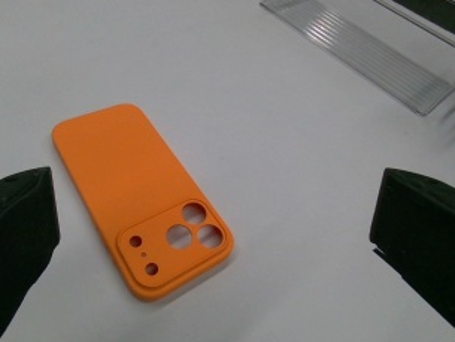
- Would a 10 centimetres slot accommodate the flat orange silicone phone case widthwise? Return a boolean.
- True
